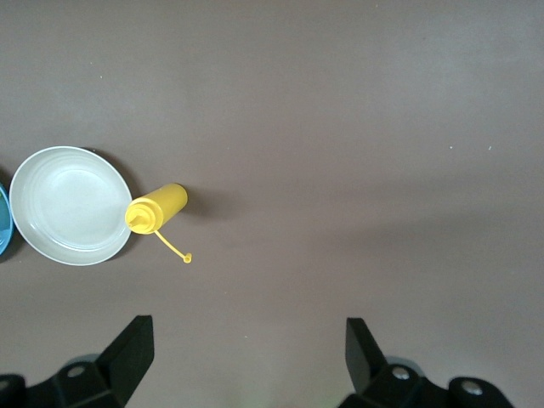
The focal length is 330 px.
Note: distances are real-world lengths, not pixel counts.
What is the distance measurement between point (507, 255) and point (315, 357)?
39.3 centimetres

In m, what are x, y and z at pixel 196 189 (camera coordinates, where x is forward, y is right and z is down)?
(0.548, -0.129, -0.026)

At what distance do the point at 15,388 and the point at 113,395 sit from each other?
34mm

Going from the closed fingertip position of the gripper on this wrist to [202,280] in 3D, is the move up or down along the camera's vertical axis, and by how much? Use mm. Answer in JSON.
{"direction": "down", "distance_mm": 75}

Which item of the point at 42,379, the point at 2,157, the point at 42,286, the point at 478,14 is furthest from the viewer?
the point at 42,379

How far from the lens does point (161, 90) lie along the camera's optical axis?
512mm

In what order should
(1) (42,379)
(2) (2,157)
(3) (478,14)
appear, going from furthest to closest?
1. (1) (42,379)
2. (2) (2,157)
3. (3) (478,14)

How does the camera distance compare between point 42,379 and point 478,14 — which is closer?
point 478,14

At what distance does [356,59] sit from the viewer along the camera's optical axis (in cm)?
50.5

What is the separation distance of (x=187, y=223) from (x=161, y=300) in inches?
6.18

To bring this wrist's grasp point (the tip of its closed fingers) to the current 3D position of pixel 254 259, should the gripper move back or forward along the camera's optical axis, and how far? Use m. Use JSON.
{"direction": "forward", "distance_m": 0.414}

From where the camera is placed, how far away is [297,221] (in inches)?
22.13

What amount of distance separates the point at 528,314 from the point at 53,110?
902mm

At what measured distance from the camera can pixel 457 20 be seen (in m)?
0.495

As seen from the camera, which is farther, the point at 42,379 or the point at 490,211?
the point at 42,379

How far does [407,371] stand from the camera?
0.341 feet

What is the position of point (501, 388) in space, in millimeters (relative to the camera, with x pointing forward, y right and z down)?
(642, 447, 361)

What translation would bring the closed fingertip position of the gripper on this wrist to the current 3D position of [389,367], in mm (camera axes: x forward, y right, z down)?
(-55, 49, -6)

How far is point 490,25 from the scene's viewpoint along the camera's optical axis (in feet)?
1.629

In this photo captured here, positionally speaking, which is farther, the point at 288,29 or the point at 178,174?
the point at 178,174

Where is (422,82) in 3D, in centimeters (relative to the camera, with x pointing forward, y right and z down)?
(51.4, 23.4, -19.4)

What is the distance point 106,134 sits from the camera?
527 mm

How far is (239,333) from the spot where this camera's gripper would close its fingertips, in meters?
0.485

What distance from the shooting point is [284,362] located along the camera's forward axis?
0.626 m

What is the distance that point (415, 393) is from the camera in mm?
96

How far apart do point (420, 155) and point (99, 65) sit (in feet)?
1.735

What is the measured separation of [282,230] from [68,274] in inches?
15.38
